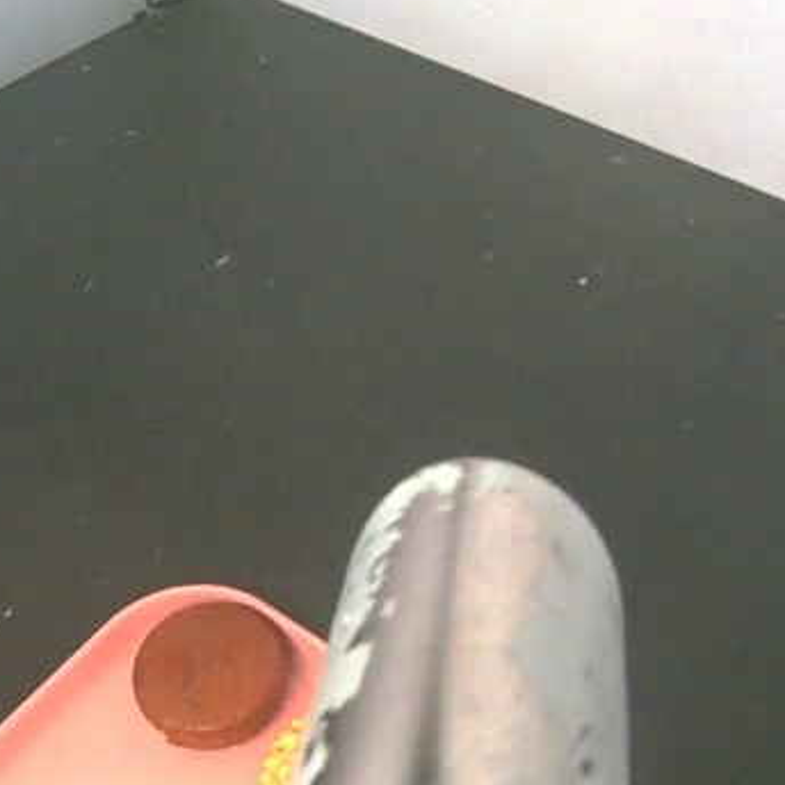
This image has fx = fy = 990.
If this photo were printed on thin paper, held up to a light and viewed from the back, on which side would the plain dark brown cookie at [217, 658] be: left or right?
right
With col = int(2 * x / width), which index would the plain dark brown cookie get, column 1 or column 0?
column 0
